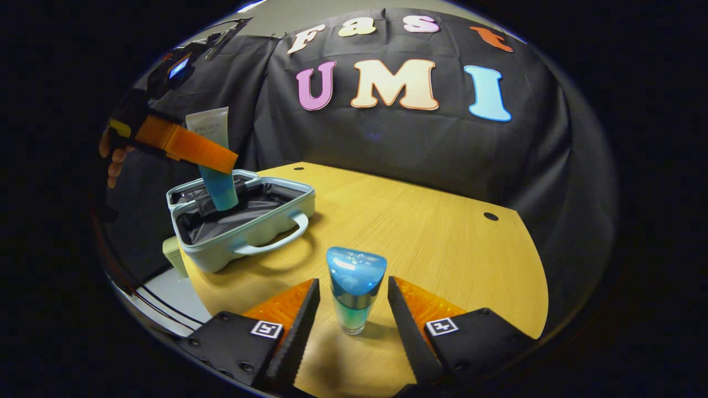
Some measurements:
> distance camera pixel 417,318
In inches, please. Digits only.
3.1
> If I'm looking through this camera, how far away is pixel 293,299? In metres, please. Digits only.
0.102
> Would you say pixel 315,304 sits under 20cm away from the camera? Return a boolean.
True
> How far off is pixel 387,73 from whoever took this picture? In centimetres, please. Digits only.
56.5
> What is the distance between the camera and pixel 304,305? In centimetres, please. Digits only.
9.5
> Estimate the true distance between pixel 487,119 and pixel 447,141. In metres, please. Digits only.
0.217
